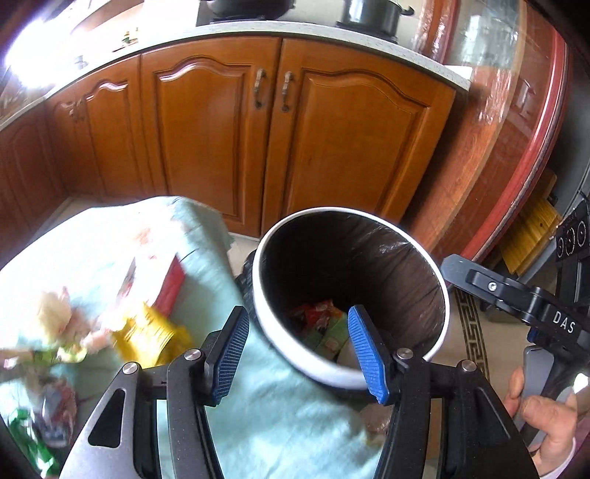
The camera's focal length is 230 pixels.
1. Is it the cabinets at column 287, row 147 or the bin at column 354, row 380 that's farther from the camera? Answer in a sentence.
Looking at the cabinets at column 287, row 147 and the bin at column 354, row 380, the one further back is the cabinets.
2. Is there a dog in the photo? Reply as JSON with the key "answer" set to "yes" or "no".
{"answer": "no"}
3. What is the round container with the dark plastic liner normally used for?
It is used for collecting rubbish.
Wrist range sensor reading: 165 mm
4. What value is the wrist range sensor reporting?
165 mm
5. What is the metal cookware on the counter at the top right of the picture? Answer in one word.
Pot
